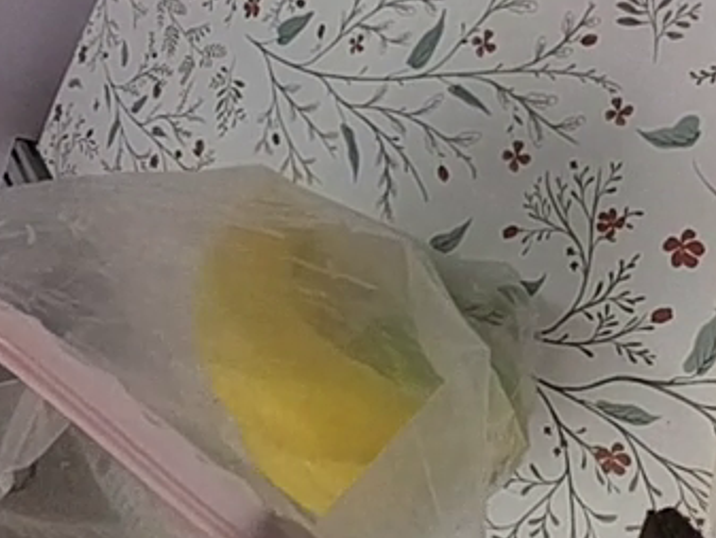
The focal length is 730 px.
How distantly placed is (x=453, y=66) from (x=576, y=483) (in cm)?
21.3

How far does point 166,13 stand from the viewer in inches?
21.31

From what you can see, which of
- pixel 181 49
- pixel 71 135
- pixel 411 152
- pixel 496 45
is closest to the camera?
pixel 496 45

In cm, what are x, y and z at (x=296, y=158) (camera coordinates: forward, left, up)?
(43.0, 3.7, 6.6)

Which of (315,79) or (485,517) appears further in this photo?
(315,79)

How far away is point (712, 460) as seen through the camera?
0.875 ft

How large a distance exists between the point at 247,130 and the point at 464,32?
16.9cm

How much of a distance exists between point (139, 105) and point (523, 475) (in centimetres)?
40.9

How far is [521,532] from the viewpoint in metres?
0.323

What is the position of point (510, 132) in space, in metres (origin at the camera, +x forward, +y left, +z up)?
(0.336, -0.073, 0.065)

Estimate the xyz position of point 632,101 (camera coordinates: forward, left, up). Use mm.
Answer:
(296, -120, 73)

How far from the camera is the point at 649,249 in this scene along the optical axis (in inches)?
11.39

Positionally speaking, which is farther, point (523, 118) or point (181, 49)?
point (181, 49)

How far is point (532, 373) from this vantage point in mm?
324

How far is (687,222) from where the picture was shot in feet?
0.912

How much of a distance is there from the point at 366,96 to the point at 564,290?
0.526ft

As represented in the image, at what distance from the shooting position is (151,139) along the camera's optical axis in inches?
21.17

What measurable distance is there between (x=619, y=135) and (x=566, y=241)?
2.10 inches

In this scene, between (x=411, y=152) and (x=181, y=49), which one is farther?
(x=181, y=49)

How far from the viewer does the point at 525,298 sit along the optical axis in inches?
12.87

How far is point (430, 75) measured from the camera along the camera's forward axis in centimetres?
36.9

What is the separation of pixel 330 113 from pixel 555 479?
0.777 feet

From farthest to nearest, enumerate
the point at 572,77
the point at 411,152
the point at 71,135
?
the point at 71,135 > the point at 411,152 > the point at 572,77
